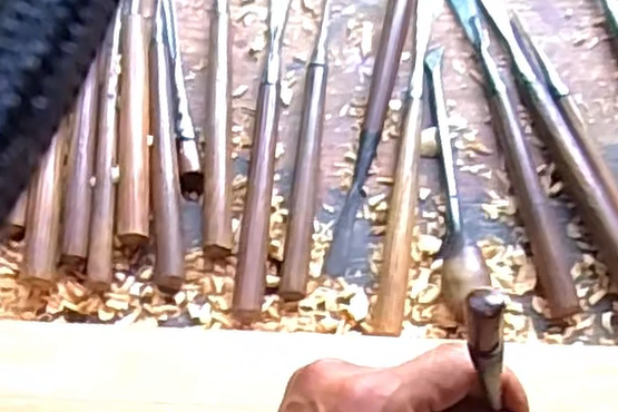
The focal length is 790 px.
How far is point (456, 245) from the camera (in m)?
0.477
